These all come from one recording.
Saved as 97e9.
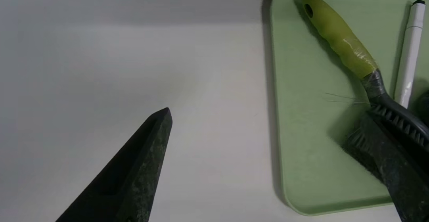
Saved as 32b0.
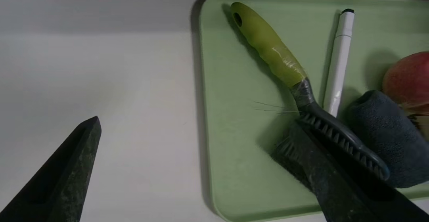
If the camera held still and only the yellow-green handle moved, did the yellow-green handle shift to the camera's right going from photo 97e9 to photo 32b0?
no

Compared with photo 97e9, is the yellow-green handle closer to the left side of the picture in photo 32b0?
yes

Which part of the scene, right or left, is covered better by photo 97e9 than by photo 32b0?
left

